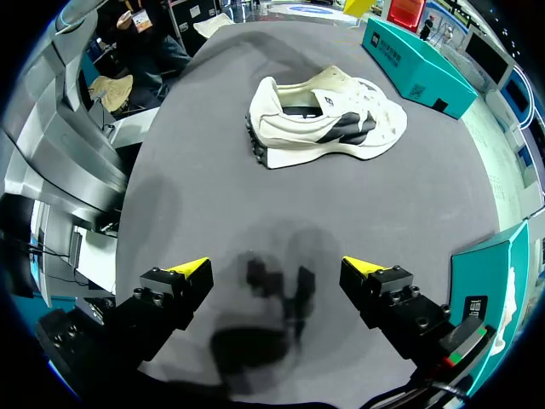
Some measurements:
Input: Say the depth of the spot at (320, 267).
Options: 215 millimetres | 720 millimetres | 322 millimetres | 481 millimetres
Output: 215 millimetres
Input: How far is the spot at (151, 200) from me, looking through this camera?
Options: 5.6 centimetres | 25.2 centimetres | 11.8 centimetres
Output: 25.2 centimetres
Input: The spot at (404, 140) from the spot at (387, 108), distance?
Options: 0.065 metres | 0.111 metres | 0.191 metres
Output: 0.111 metres
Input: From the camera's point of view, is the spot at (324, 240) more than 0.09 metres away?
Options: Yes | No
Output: Yes
